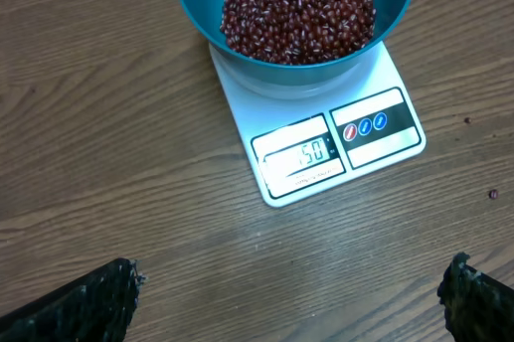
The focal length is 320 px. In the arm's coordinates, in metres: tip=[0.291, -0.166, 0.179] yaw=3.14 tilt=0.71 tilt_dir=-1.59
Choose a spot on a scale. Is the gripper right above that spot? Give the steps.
Scale: at (327, 131)
Going straight down, the gripper lands at: (288, 258)
Offset right in the picture ≈ 0.032 m
Offset up in the picture ≈ 0.106 m
Picture right, in the arm's axes = (cos(yaw), sin(yaw)) = (cos(3.14), sin(3.14)) = (-1.000, 0.002)
Picture up, in the arm's axes = (-sin(yaw), cos(yaw)) = (-0.002, -1.000)
Move = offset right × picture right + offset up × picture up = 0.032 × (-1.000, 0.002) + 0.106 × (-0.002, -1.000) = (-0.032, -0.106) m
New position = tip + move = (0.291, -0.166) + (-0.032, -0.106) = (0.259, -0.272) m
Distance to move = √((-0.032)² + (-0.106)²) = 0.111 m
Lined up (within 0.02 m)? 0.111 ≥ 0.02, so no
